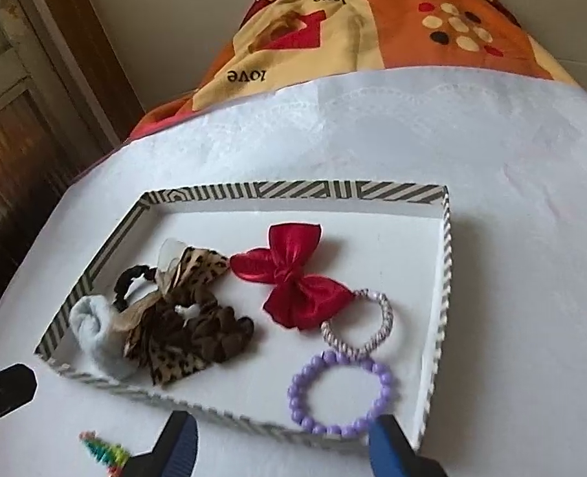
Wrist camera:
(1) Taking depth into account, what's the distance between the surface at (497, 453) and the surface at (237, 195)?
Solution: 33.0cm
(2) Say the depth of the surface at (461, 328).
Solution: 26.0cm
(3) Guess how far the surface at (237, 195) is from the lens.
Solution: 40.7cm
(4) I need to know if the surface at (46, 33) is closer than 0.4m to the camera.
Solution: nope
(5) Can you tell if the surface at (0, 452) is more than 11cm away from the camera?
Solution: yep
